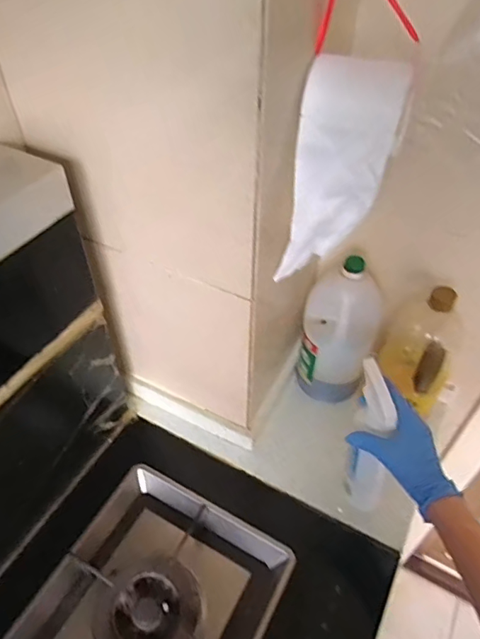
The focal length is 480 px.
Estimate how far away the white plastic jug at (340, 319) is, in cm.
78.4
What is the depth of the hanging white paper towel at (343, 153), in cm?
51.2
